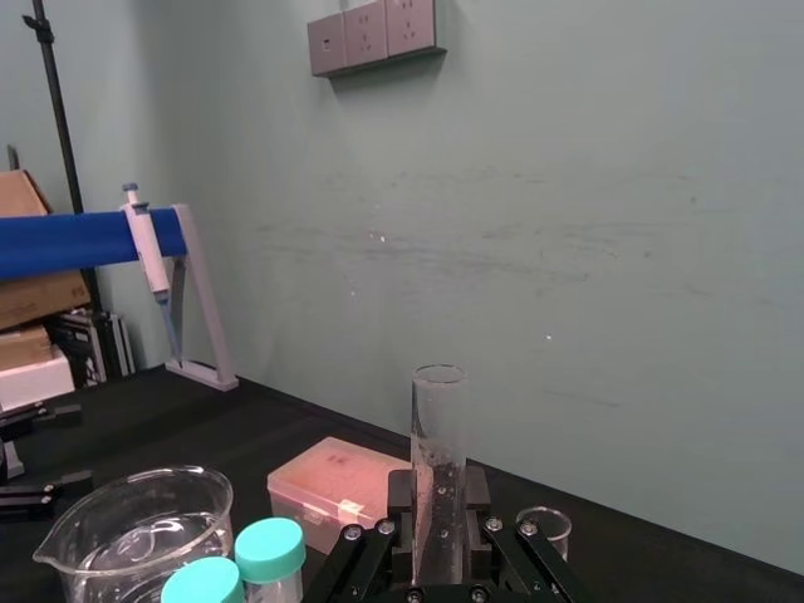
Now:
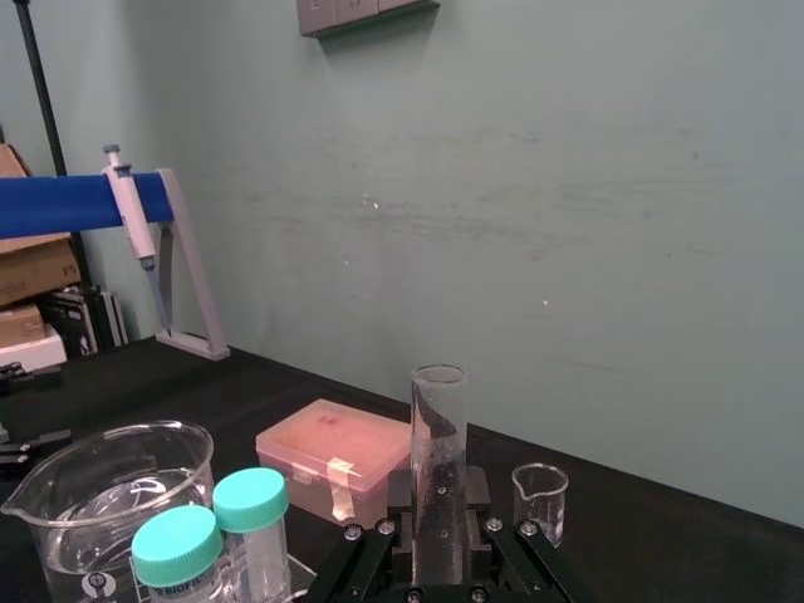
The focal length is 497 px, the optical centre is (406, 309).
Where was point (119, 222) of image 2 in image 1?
[135, 257]
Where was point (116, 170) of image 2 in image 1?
[134, 207]
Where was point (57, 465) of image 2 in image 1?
[82, 511]
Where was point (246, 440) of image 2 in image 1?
[257, 475]
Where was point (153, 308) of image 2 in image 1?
[162, 334]
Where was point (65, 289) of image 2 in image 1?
[73, 311]
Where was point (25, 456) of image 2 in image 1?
[49, 497]
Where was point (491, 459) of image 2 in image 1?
[496, 498]
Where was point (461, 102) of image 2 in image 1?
[467, 143]
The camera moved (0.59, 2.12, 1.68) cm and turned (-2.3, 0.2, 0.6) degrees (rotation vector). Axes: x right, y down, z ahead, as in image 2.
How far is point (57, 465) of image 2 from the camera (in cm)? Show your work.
In image 1: (82, 511)
Lens distortion: small
Corrected for the turn = (82, 511) rotated by (2.3, -0.2, -0.6) degrees = (87, 492)
Shift in x = 87 - 57 = 30 px
Pixels from centre = 87 - 406 = -319 px
Depth = (focal length · move right - pixels from centre · move ahead) / shift = (497 · 0.59 - (-319) · 1.68) / 30 = (293.23 - (-535.92)) / 30 = 829.15 / 30 = 27.6 cm
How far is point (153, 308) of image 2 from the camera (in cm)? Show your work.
In image 1: (162, 334)
Lens distortion: small
Corrected for the turn = (162, 334) rotated by (2.3, -0.2, -0.6) degrees = (160, 317)
Shift in y = 317 - 308 = 9 px, too small to triangulate
Estimated depth ≈ 152.4 cm
